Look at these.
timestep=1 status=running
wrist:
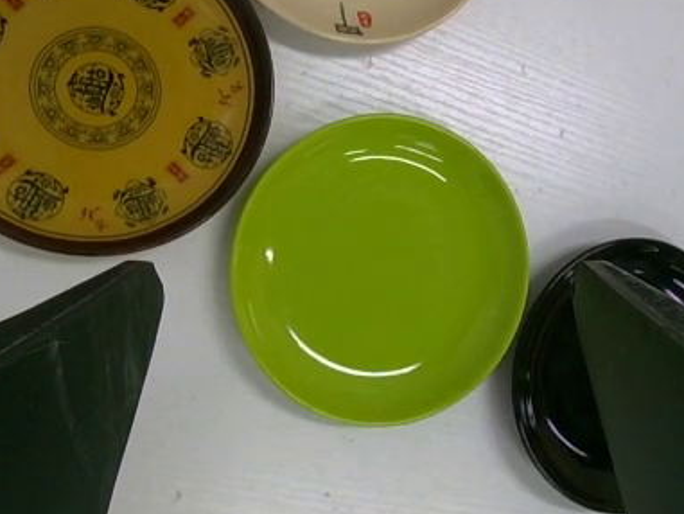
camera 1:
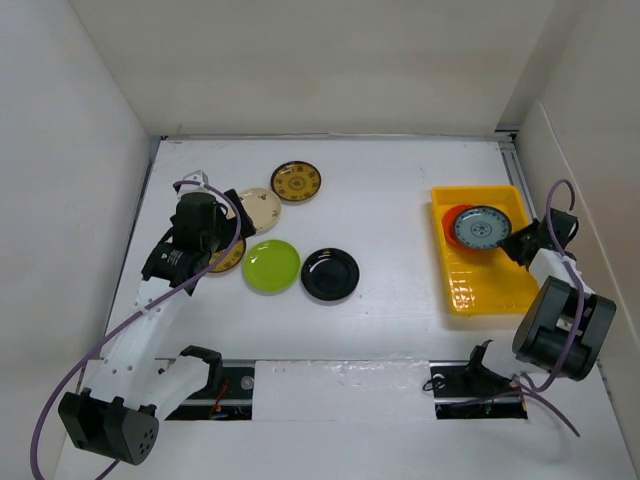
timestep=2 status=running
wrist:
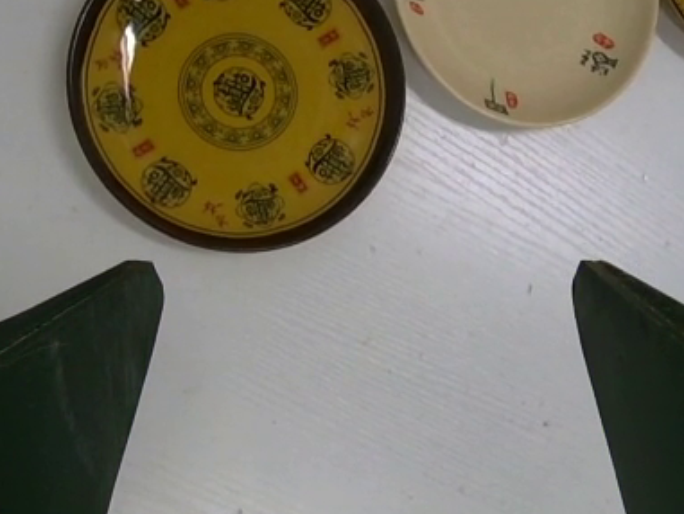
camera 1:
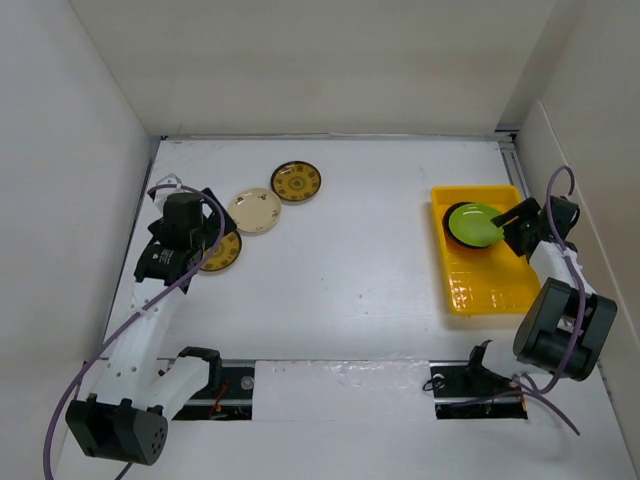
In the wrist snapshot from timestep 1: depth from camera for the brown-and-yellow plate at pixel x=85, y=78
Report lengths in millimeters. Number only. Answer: 315
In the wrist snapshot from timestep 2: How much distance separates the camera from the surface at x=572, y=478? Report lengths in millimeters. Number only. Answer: 386
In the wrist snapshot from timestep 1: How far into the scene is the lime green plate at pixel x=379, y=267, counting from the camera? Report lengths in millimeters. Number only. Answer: 354
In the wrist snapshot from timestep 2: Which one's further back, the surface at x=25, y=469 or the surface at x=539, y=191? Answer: surface at x=539, y=191
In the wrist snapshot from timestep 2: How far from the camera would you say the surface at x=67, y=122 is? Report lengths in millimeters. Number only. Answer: 315
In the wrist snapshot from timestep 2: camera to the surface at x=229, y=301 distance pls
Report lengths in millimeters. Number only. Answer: 338
